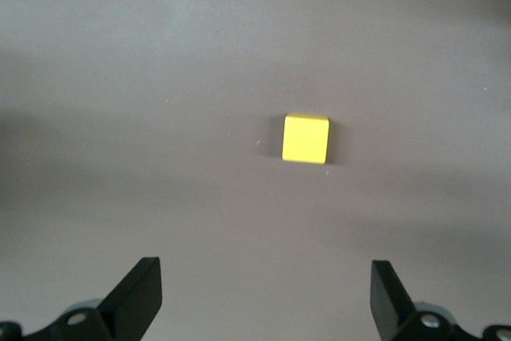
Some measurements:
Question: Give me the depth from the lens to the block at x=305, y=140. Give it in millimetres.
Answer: About 411mm

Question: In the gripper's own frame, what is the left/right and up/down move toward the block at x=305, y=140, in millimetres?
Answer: Right: 28mm / up: 29mm

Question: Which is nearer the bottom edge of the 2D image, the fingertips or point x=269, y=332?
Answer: Point x=269, y=332

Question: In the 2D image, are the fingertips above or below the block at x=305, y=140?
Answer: Below

